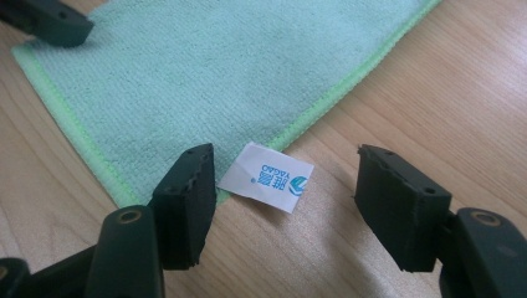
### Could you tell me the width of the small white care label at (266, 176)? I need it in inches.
0.8 inches

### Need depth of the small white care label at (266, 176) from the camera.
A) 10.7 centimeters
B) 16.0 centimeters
A) 10.7 centimeters

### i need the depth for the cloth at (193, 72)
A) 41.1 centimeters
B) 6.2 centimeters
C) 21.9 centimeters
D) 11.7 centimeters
D) 11.7 centimeters

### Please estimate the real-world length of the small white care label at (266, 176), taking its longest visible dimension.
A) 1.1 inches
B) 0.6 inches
A) 1.1 inches

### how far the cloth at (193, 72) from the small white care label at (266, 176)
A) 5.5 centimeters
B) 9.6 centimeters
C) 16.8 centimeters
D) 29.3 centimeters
A) 5.5 centimeters

